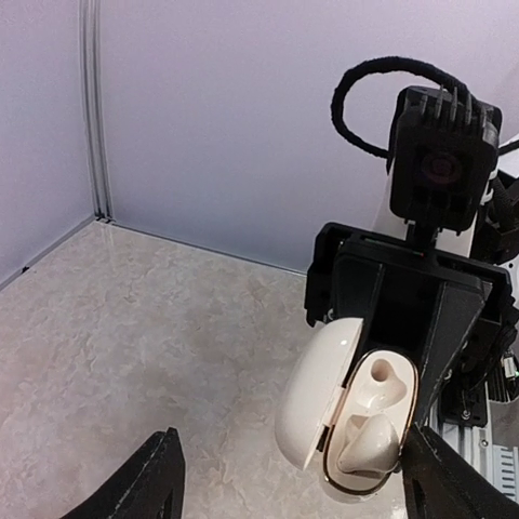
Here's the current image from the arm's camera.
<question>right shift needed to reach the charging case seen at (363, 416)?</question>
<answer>yes</answer>
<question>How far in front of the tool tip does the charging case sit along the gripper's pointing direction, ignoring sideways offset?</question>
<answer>0.013 meters</answer>
